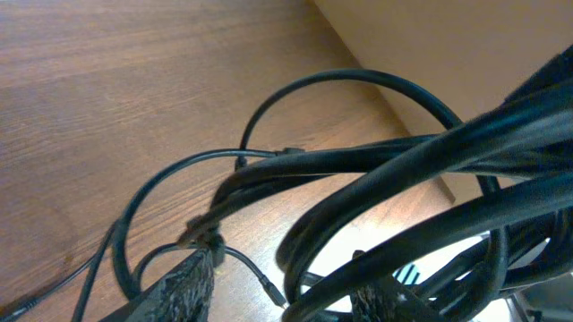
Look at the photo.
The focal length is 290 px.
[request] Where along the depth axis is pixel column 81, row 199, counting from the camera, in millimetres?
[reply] 381 mm or so.
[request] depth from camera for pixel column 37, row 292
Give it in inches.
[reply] Roughly 12.7 in from the viewpoint.
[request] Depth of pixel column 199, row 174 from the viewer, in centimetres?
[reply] 48.1 cm from the camera.
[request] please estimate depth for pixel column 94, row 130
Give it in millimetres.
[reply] Pixel column 94, row 130 sits about 424 mm away.
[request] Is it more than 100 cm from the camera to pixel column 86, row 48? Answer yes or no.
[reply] No
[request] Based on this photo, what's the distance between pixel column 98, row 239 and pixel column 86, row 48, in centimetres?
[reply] Roughly 31.0 cm.
